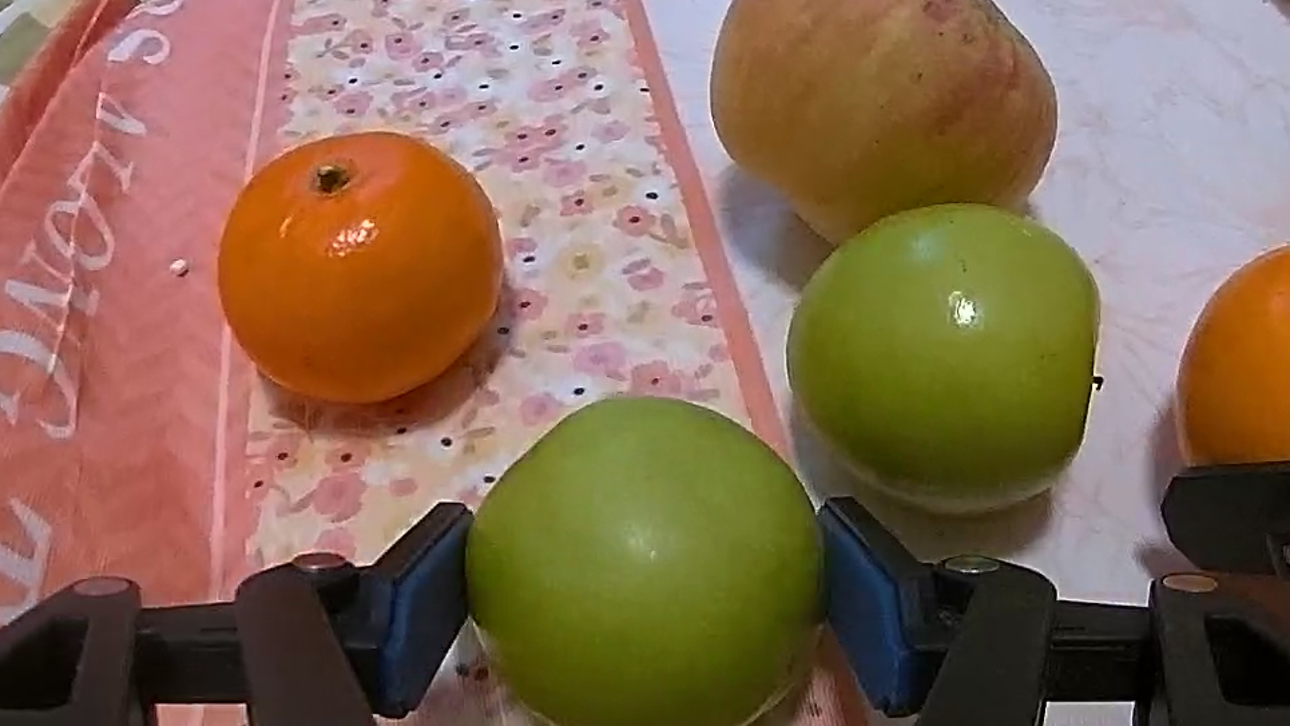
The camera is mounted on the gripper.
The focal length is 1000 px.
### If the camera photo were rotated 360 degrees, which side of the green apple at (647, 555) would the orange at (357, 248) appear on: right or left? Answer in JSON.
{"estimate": "left"}

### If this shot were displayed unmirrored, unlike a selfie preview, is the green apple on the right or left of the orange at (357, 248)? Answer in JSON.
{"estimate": "right"}

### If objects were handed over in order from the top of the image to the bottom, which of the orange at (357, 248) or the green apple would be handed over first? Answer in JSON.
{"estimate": "the orange"}

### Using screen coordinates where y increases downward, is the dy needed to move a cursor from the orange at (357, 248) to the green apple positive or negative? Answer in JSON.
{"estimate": "positive"}

